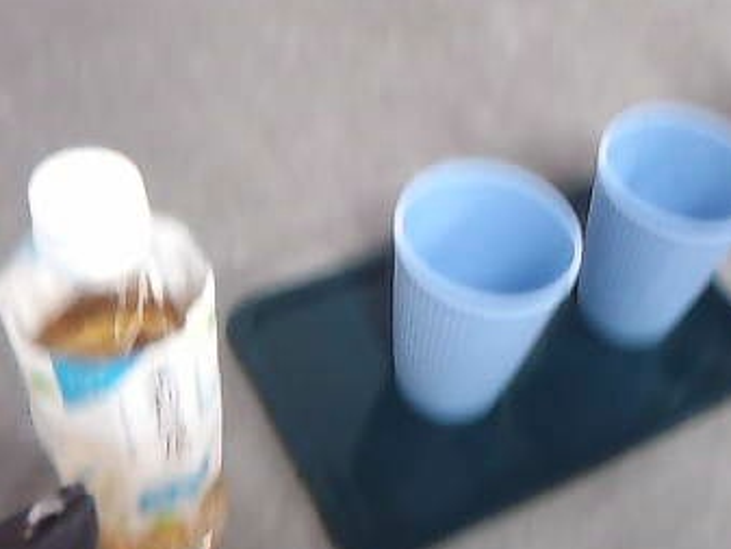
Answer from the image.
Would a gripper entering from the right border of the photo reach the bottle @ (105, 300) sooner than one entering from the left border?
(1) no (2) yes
1
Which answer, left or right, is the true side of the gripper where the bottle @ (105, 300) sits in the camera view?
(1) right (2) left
2
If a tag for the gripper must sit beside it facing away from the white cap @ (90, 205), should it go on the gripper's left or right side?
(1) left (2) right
2
